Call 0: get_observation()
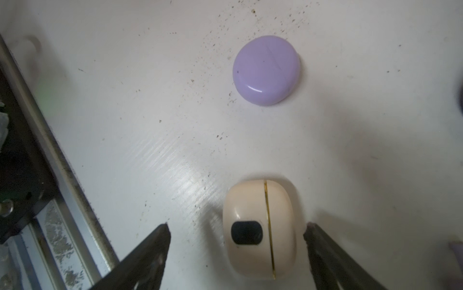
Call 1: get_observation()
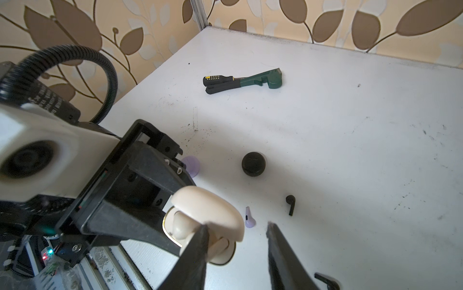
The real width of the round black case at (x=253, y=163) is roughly five centimetres.
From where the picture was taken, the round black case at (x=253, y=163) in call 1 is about thirty-three centimetres away.
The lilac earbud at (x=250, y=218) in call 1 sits twenty-eight centimetres from the camera.
